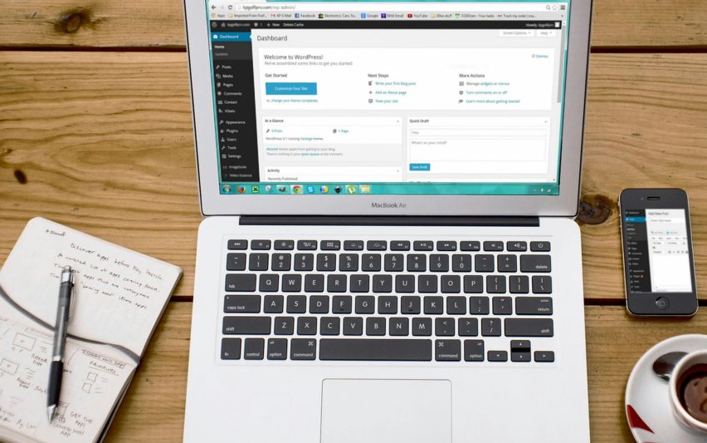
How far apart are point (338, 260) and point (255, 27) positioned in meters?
0.29

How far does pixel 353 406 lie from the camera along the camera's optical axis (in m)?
0.69

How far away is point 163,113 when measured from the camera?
2.79 feet

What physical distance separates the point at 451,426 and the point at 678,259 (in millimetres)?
349

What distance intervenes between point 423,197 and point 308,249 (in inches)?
6.1

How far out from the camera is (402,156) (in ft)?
2.43

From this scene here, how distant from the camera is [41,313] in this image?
29.4 inches

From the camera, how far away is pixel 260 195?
763mm

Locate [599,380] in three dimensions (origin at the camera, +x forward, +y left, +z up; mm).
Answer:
(720, -290, -187)

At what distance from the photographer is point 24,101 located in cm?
86

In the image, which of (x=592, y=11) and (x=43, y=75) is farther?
(x=43, y=75)

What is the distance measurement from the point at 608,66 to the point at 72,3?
2.45 feet

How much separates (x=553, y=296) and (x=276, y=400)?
13.5 inches

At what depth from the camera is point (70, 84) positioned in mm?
859

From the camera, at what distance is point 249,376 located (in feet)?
2.32

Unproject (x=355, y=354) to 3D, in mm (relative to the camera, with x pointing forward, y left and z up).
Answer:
(708, -3, -152)

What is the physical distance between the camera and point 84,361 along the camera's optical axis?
721 mm

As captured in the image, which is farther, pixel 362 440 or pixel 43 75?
pixel 43 75

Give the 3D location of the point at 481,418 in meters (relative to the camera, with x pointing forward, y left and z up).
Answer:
(0.68, -0.14, -0.22)

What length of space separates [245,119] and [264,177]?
0.07 meters

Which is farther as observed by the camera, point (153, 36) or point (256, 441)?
point (153, 36)
